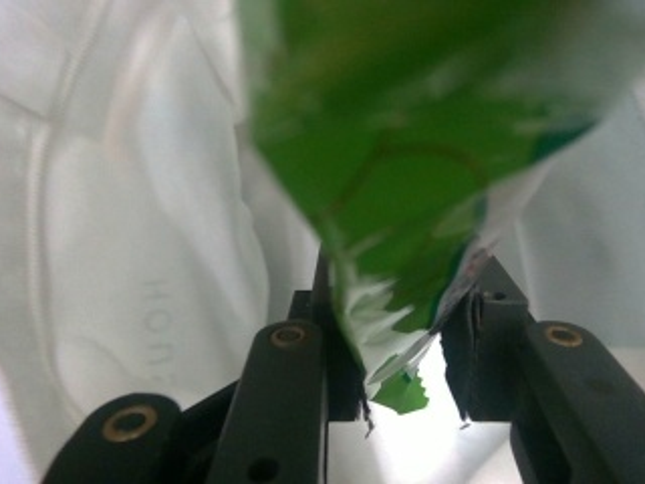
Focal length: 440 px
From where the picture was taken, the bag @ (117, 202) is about 17.2 centimetres away.
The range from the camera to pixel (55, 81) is 14.4 centimetres.
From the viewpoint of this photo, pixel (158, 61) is 17.9 centimetres away.
